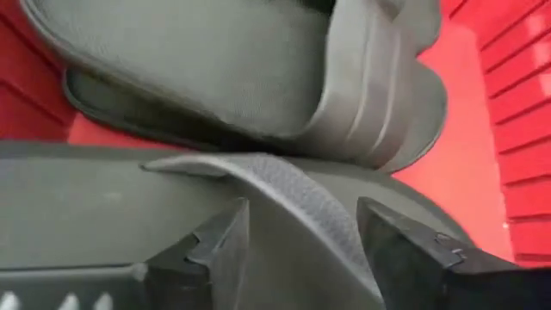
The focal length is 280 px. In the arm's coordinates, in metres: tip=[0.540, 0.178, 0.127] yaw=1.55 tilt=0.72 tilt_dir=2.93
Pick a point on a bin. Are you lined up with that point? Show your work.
Bin: pixel (516, 103)
Spot straight below the gripper: (303, 206)
Error right in the picture ≈ 0.224 m
Error up in the picture ≈ 0.115 m
Picture right, in the arm's axes = (cos(yaw), sin(yaw)) = (cos(1.55), sin(1.55)) = (0.021, 1.000)
Picture up, in the arm's axes = (-sin(yaw), cos(yaw)) = (-1.000, 0.021)
Move = error right · picture right + error up · picture up = 0.224 · (0.021, 1.000) + 0.115 · (-1.000, 0.021) = (-0.110, 0.226) m
Target = tip + move = (0.540, 0.178) + (-0.110, 0.226) = (0.430, 0.404) m
Length of the move = √((-0.110)² + 0.226²) = 0.251 m
Lined up (within 0.02 m)? 0.251 ≥ 0.02, so no
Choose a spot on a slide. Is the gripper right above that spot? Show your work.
Slide: pixel (113, 216)
Spot straight below the gripper: (303, 206)
Error right in the picture ≈ -0.083 m
Error up in the picture ≈ -0.001 m
Picture right, in the arm's axes = (cos(yaw), sin(yaw)) = (cos(1.55), sin(1.55)) = (0.021, 1.000)
Picture up, in the arm's axes = (-sin(yaw), cos(yaw)) = (-1.000, 0.021)
Move = error right · picture right + error up · picture up = -0.083 · (0.021, 1.000) + (-0.001) · (-1.000, 0.021) = (-0.001, -0.083) m
Target = tip + move = (0.540, 0.178) + (-0.001, -0.083) = (0.539, 0.095) m
Length of the move = √((-0.001)² + (-0.083)²) = 0.083 m
Lined up (within 0.02 m)? 0.083 ≥ 0.02, so no
